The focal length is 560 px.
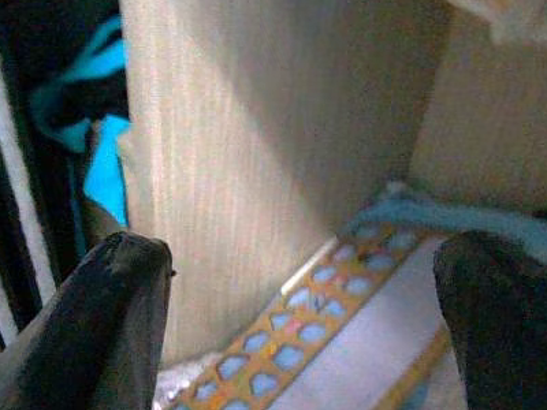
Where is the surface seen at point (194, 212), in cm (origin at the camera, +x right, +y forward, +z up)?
(-7.0, 49.4, -0.7)

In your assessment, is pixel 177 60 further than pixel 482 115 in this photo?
No

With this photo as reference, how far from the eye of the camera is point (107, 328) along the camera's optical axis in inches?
2.64

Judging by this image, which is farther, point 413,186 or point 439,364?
point 413,186

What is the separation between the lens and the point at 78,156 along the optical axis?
1.699ft

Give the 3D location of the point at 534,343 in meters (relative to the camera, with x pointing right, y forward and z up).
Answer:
(0.032, 0.068, -0.017)

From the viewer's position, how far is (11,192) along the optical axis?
0.37 metres

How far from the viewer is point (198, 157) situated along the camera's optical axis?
464 mm

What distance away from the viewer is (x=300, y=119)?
20.33 inches

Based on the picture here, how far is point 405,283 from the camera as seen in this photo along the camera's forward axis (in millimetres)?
564

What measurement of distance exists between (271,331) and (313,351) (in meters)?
0.06

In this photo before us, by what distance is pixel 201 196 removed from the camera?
1.607ft

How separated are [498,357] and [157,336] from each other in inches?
2.15

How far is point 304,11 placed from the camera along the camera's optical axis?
1.479 feet

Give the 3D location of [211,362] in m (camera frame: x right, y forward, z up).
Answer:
(-0.067, 0.596, -0.171)

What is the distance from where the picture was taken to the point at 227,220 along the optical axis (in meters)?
0.53

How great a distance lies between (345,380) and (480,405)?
430 mm

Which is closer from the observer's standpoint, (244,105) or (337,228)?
(244,105)

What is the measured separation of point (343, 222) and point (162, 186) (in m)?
0.28

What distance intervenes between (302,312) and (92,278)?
1.737 ft

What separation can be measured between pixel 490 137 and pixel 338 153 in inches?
6.47
